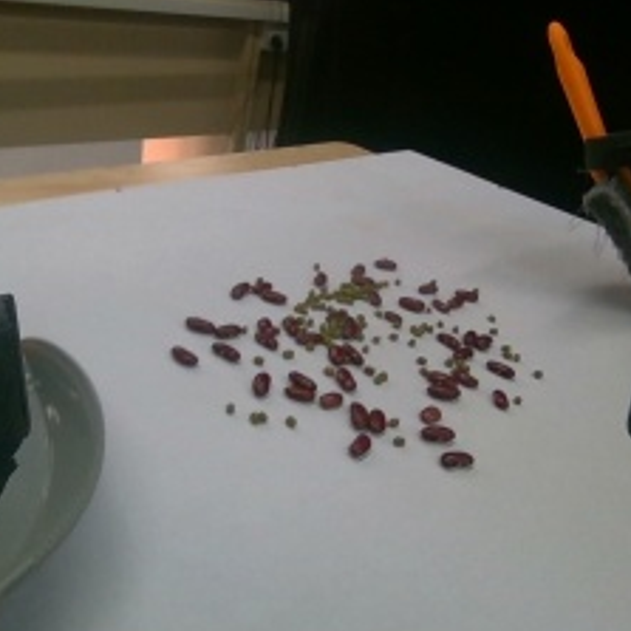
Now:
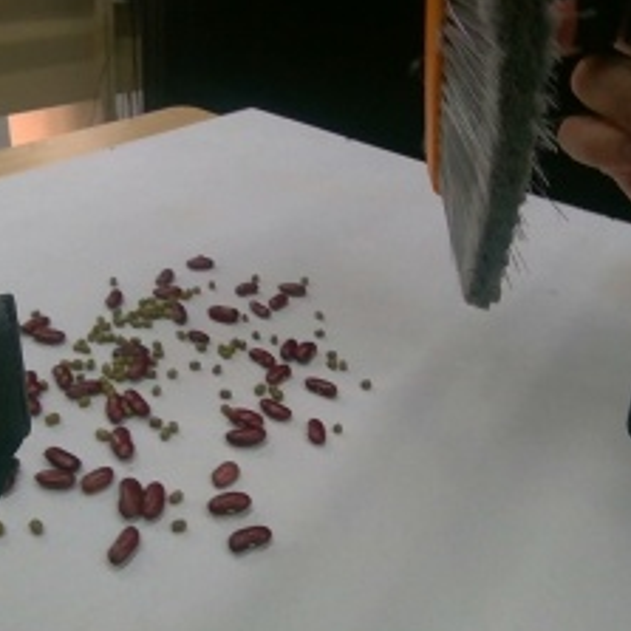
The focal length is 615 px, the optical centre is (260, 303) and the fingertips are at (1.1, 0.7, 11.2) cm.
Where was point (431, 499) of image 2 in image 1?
[602, 464]
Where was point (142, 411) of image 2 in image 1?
[358, 361]
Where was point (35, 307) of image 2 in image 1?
[258, 275]
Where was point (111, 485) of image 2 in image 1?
[342, 405]
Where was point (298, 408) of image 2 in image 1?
[483, 381]
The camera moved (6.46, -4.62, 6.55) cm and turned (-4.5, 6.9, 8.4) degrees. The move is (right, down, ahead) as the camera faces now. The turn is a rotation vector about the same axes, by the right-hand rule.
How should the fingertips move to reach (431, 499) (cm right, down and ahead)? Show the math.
In image 1: (602, 464)
Lens distortion: small
With the camera's turn undone = (602, 464) rotated by (4.5, -6.9, -8.4) degrees = (522, 363)
Parallax in y = 363 - 499 = -136 px
Pixels from centre = 363 - 303 = 60 px
Depth = (focal length · move down - pixels from centre · move ahead) / parallax = (615 · (-4.62) - 60 · 6.55) / (-136) = (-2841.3 - 393) / (-136) = -3234.3 / (-136) = 23.8 cm
Right of the camera = (x - centre x) · depth / focal length = (431 - 260) · 23.8 / 615 = 6.6 cm
Down from the camera = (y - centre y) · depth / focal length = (499 - 303) · 23.8 / 615 = 7.6 cm
Offset = (right, down, depth) - fingertips = (6.6, 7.6, 23.8) - (1.1, 0.7, 11.2) = (5.5, 6.9, 12.6) cm
Would the fingertips close on that exact spot? no
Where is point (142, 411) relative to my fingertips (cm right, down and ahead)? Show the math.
In image 1: (358, 361)
Lens distortion: small
With the camera's turn undone = (358, 361) rotated by (4.5, -6.9, -8.4) degrees = (287, 303)
Parallax in x = 287 - 142 = 145 px
Pixels from centre = 287 - 260 = 27 px
Depth = (focal length · move right - pixels from centre · move ahead) / parallax = (615 · 6.46 - 27 · 6.55) / 145 = (3972.9 - 176.85) / 145 = 3796.05 / 145 = 26.2 cm
Right of the camera = (x - centre x) · depth / focal length = (142 - 260) · 26.2 / 615 = -5.0 cm
Down from the camera = (y - centre y) · depth / focal length = (411 - 303) · 26.2 / 615 = 4.6 cm
Offset = (right, down, depth) - fingertips = (-5.0, 4.6, 26.2) - (1.1, 0.7, 11.2) = (-6.1, 3.9, 15.0) cm
Would the fingertips close on that exact spot? no
